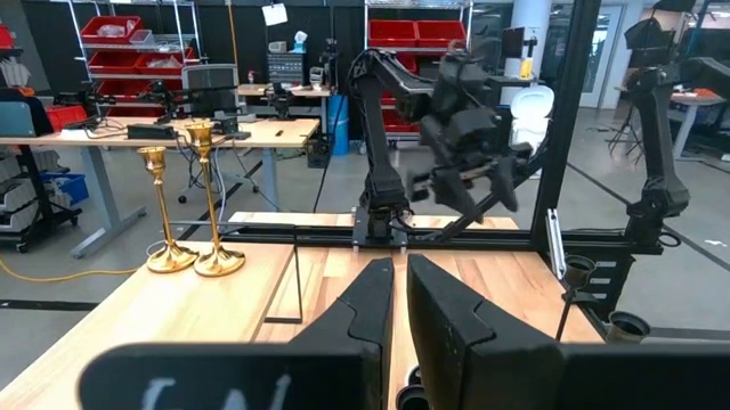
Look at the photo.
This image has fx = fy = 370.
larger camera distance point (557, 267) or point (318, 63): point (318, 63)
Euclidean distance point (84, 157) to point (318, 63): 2.9 meters
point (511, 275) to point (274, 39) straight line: 4.6 meters
